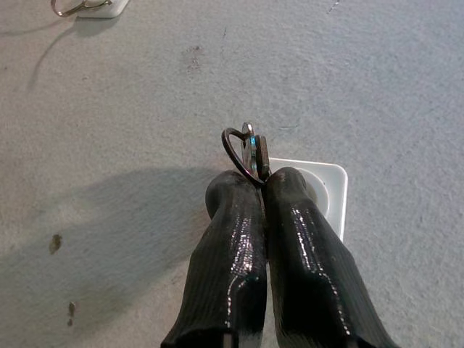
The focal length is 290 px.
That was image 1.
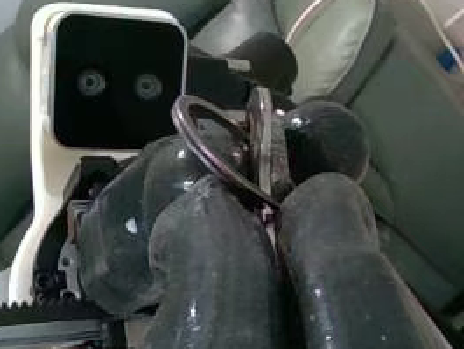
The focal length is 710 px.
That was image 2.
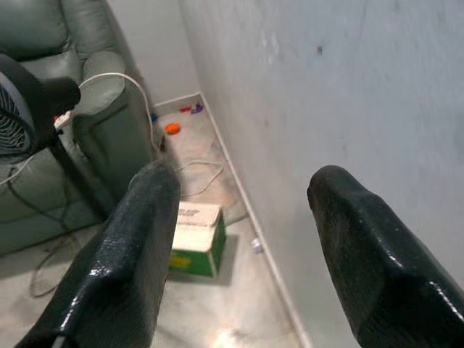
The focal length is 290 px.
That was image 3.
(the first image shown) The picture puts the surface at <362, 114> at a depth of 14.1 cm.
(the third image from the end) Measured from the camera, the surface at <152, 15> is 21.3 cm away.
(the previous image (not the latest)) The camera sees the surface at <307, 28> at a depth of 95.7 cm.
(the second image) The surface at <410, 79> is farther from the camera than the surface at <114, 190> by 74.3 cm.
